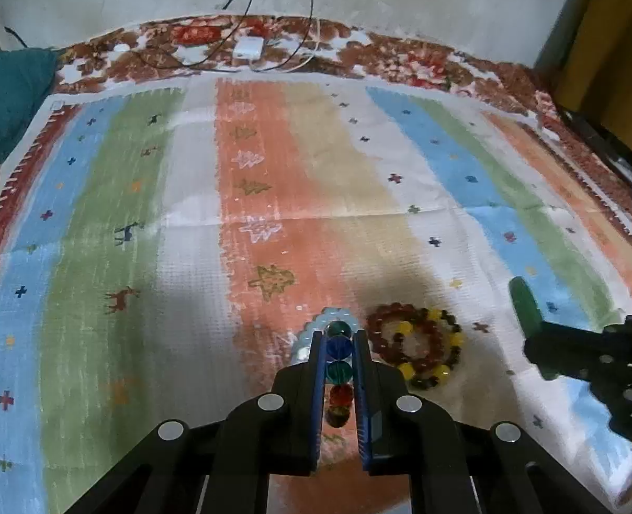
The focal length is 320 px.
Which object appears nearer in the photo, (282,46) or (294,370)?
(294,370)

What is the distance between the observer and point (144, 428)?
0.602 feet

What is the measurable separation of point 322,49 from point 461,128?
1.366 feet

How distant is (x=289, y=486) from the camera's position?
0.584ft

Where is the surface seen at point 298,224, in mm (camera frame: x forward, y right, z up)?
(341, -19, 34)

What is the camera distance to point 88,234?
285mm

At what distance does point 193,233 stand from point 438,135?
1.573 feet

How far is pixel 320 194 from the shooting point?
1.250 ft

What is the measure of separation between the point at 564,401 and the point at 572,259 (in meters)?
0.27

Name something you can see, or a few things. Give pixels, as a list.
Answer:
- bangle (438, 373)

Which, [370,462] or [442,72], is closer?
[370,462]

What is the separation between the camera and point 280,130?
1.527ft

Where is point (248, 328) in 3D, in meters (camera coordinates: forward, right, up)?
(0.255, -0.056, -0.058)

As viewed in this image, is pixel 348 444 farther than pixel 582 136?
No

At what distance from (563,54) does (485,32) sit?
48.6 cm

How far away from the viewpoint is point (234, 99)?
0.51 meters

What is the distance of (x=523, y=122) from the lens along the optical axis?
80.3cm

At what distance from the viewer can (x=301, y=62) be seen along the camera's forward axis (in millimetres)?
668
